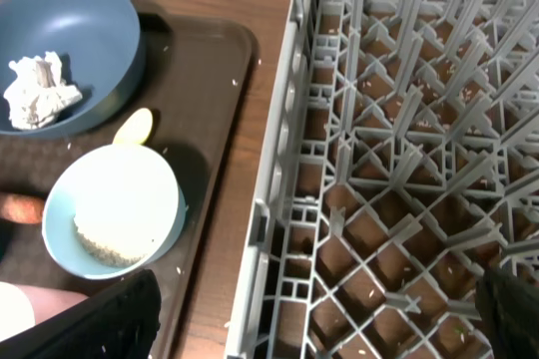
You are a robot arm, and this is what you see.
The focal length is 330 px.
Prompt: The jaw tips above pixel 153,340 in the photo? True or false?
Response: True.

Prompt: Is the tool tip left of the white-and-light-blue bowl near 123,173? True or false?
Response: False.

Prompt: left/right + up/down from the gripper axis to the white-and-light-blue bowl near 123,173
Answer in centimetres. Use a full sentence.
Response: In the gripper frame, pointing the fingers straight at the white-and-light-blue bowl near 123,173 calls for a shift of 18.4 centimetres left and 5.4 centimetres down.

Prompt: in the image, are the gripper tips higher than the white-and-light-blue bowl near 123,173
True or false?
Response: False.

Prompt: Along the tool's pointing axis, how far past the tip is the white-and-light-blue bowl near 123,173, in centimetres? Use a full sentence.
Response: The forward offset of the white-and-light-blue bowl near 123,173 from the gripper's fingertips along the gripper's pointing direction is 21.2 centimetres.

